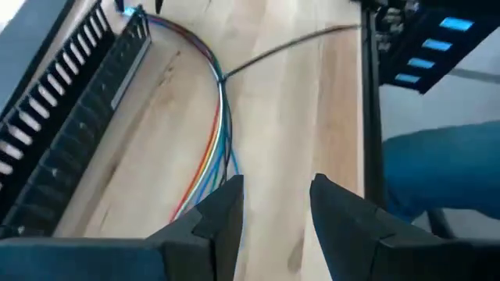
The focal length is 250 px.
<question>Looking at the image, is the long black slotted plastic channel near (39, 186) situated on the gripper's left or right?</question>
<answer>To line up with the long black slotted plastic channel near (39, 186), the gripper must shift left.</answer>
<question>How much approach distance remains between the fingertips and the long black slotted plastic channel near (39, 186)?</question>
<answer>The forward offset of the long black slotted plastic channel near (39, 186) from the gripper's fingertips along the gripper's axis is 70 millimeters.</answer>
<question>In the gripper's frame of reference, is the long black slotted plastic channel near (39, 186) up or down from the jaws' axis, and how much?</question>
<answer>For the arm to point straight at the long black slotted plastic channel near (39, 186), its up/down shift in the end effector's frame is 41 millimeters down.</answer>
